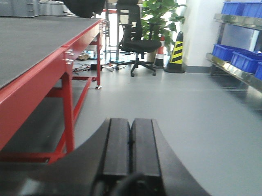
**Question:** Need depth of pixel (237, 22) from the camera.
A) 3.6 feet B) 7.5 feet C) 15.7 feet
**Answer:** B)

**Question:** Need depth of the worktop at (32, 53) from the camera.
A) 1.0 feet B) 1.5 feet C) 2.4 feet D) 0.6 feet
**Answer:** C)

**Question:** Need depth of pixel (188, 21) from the camera.
A) 29.8 feet B) 6.2 feet C) 10.5 feet D) 17.7 feet
**Answer:** C)

